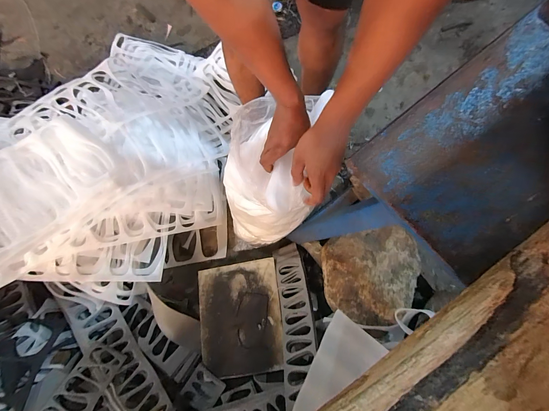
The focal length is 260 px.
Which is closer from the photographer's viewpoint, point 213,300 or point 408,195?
point 408,195

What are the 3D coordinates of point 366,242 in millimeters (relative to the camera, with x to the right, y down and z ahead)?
(249, 101, 695)

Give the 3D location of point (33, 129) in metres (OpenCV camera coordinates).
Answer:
(-0.647, -0.204, 0.689)

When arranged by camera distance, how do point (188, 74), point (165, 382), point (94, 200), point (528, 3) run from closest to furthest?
point (94, 200)
point (165, 382)
point (188, 74)
point (528, 3)

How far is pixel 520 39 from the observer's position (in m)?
0.16

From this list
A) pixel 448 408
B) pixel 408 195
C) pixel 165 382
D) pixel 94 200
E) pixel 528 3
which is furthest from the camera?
pixel 528 3

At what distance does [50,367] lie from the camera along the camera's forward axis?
61.8cm

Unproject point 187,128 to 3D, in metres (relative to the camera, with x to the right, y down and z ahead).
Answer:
(-0.289, -0.257, 0.856)

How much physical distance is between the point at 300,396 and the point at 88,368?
55.9 cm

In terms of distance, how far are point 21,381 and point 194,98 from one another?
0.92 m

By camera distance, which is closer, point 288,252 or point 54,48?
point 288,252

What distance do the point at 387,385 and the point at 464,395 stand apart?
1.15 inches

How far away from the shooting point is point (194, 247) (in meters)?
0.87

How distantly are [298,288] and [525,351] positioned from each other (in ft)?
2.24

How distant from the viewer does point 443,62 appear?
108.3 cm

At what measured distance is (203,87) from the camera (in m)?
0.96

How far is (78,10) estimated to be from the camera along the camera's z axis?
1091 millimetres

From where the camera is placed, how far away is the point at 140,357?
711mm

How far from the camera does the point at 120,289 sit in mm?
727

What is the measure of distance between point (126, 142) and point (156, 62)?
0.45 m

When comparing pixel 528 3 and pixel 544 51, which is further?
pixel 528 3

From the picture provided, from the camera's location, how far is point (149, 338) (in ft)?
2.48

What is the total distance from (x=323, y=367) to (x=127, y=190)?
628 millimetres
